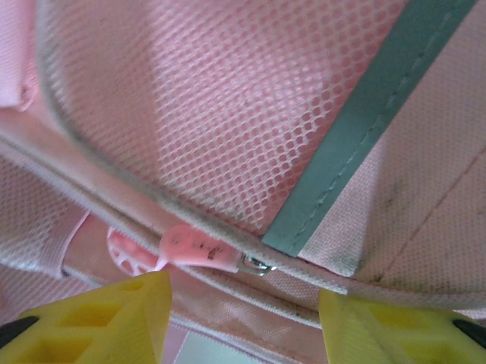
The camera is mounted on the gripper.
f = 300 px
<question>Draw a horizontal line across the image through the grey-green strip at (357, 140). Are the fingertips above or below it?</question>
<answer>below</answer>
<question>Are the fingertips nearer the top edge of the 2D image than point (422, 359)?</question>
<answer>yes</answer>
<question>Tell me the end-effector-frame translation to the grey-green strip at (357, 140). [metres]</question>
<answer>right: 0.026, then up: 0.050, then back: 0.003</answer>
